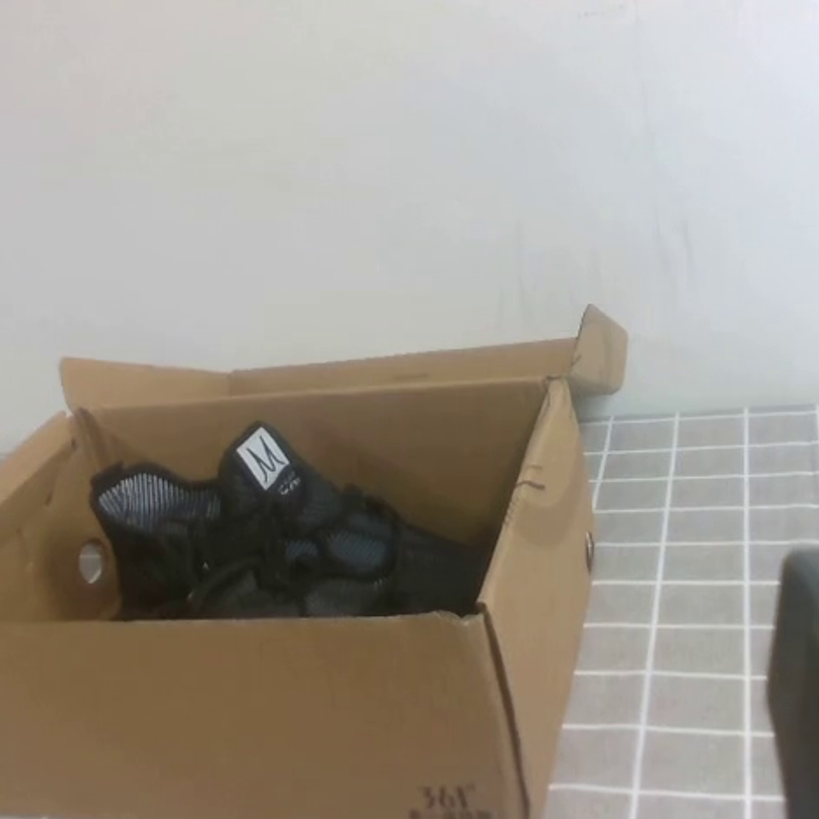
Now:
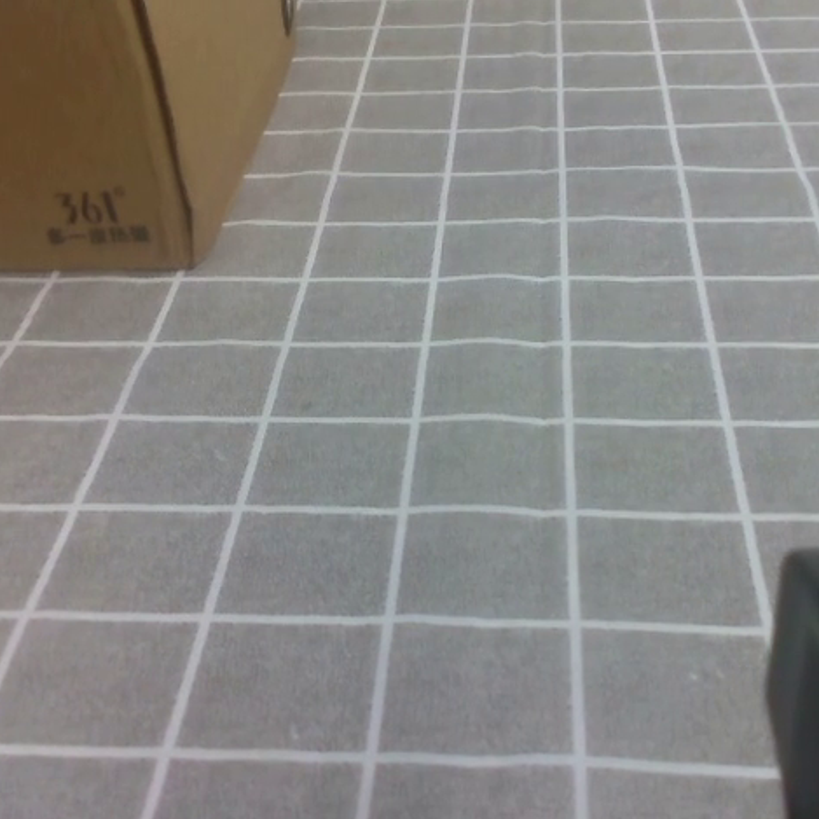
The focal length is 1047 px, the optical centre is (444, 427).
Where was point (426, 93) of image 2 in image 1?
[717, 630]
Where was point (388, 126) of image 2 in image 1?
[685, 669]
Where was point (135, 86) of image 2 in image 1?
[492, 720]
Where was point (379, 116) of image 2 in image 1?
[677, 657]
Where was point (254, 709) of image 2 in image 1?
out of view
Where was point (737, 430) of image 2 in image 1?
out of view
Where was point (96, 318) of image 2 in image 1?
out of view
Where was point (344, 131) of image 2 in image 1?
[646, 674]
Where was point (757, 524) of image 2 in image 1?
out of view
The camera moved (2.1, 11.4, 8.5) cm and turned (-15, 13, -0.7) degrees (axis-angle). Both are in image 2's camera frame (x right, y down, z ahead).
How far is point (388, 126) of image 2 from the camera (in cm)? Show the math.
In image 1: (685, 669)
Lens distortion: small
Corrected for the turn = (685, 669) rotated by (15, -13, 0.7) degrees = (438, 388)
Disparity in y = 388 - 126 = 262 px
Pixels from centre = 388 - 427 = -39 px
Depth = (focal length * move down - pixels from centre * move ahead) / disparity = (1047 * 11.4 - (-39) * 8.5) / 262 = (11935.8 - (-331.5)) / 262 = 12267.3 / 262 = 46.8 cm
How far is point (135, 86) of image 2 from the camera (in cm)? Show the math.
In image 1: (492, 720)
Lens distortion: small
Corrected for the turn = (492, 720) rotated by (15, -13, 0.7) degrees = (252, 439)
Disparity in y = 439 - 86 = 353 px
Pixels from centre = 439 - 427 = 12 px
Depth = (focal length * move down - pixels from centre * move ahead) / disparity = (1047 * 11.4 - 12 * 8.5) / 353 = (11935.8 - 102) / 353 = 11833.8 / 353 = 33.5 cm
